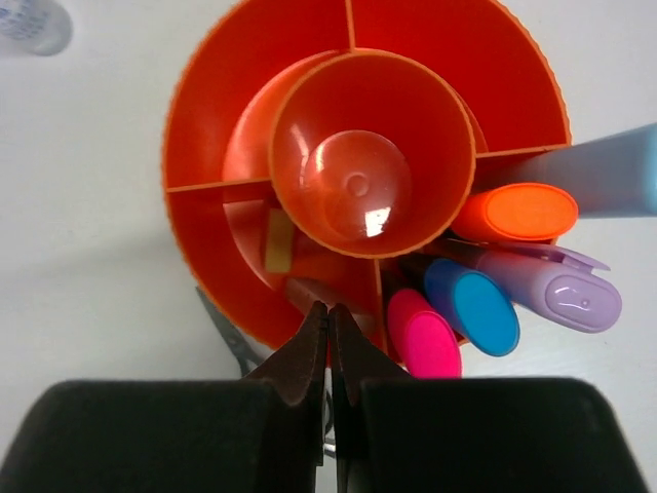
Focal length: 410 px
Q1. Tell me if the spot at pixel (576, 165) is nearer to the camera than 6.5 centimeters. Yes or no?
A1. no

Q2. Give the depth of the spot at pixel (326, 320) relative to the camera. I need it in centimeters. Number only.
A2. 12.5

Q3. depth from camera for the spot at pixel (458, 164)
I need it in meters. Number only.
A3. 0.126

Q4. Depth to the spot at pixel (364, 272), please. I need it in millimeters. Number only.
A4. 164

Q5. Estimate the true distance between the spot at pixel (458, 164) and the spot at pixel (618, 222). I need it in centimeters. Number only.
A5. 17.2

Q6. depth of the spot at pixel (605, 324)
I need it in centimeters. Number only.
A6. 9.7

